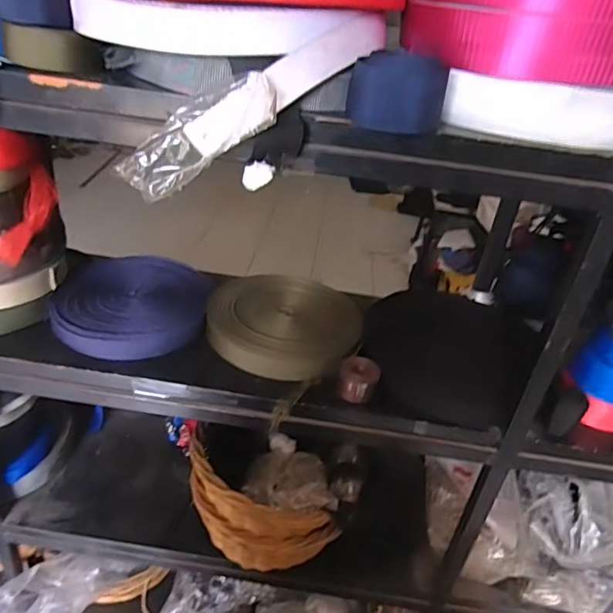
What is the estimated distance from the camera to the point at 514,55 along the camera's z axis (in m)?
0.365

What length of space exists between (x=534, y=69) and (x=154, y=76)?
27.5cm

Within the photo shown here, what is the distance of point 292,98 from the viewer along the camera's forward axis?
340mm

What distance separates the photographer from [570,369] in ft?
1.730

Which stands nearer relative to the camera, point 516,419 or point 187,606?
point 516,419

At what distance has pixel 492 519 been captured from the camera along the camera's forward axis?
2.056 feet

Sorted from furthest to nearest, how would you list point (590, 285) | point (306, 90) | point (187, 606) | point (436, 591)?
point (187, 606) > point (436, 591) > point (590, 285) > point (306, 90)

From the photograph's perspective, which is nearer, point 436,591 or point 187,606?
point 436,591

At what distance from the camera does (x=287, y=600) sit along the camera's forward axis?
2.458ft

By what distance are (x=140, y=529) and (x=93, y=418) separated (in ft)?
0.670

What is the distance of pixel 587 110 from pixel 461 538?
0.459 m

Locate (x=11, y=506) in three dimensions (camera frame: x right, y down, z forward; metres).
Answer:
(-0.379, 0.257, 0.657)

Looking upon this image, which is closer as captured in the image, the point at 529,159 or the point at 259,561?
the point at 529,159

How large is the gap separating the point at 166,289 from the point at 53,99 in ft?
0.872

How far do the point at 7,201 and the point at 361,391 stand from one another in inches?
15.19

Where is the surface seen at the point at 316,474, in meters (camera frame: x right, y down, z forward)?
(0.012, 0.197, 0.602)

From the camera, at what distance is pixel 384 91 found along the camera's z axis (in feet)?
1.121

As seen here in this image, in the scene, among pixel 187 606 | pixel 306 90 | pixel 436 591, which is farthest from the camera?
pixel 187 606

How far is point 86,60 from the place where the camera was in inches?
15.12

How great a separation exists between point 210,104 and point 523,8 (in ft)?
0.736

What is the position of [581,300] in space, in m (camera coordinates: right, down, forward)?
(0.217, -0.005, 0.404)

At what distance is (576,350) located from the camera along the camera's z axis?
0.520 metres

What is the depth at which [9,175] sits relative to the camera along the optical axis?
0.481 metres
